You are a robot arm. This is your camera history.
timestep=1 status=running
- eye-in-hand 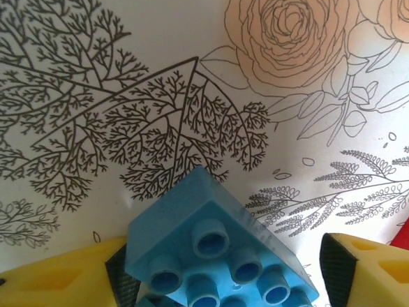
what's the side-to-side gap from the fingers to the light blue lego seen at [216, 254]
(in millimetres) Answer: 4 left
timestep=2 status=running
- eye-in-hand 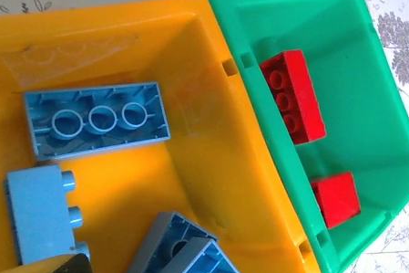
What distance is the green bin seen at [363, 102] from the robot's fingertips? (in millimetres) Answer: 178
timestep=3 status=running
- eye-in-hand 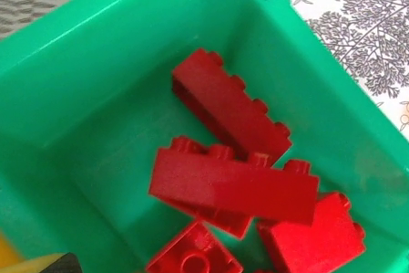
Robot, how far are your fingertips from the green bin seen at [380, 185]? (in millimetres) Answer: 77
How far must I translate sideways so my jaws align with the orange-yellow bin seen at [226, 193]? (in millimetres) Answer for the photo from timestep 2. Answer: 13 left
